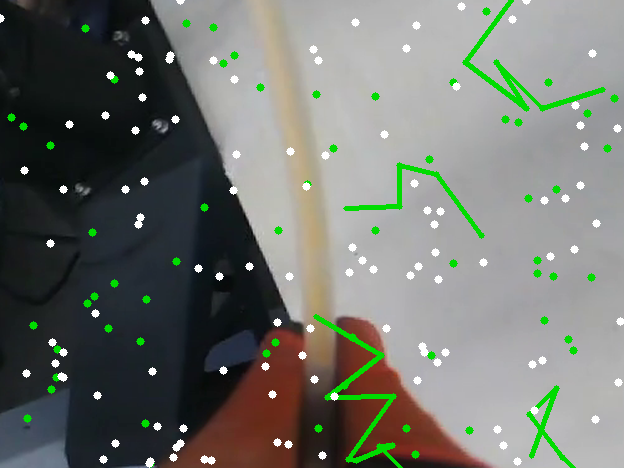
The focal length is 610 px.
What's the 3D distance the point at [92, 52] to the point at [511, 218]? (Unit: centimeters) 24.3 centimeters
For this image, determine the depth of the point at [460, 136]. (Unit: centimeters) 30.5 centimeters
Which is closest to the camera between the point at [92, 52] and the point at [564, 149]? the point at [564, 149]
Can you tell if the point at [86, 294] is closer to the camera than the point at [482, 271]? no
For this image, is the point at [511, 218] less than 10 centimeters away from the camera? no
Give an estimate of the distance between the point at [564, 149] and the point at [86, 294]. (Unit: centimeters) 30.9 centimeters
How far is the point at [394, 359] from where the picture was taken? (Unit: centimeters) 30.8 centimeters
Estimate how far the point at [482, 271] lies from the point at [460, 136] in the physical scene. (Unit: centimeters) 6.9 centimeters
